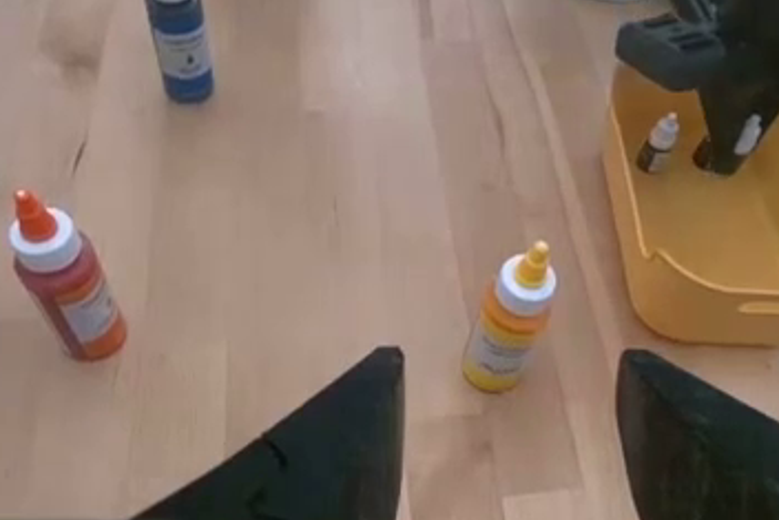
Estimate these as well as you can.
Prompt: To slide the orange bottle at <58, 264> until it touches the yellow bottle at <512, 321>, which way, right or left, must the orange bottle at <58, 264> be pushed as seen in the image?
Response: right

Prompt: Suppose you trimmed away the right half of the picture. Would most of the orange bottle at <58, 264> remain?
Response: yes

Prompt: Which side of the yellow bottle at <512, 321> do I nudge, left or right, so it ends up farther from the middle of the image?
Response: left

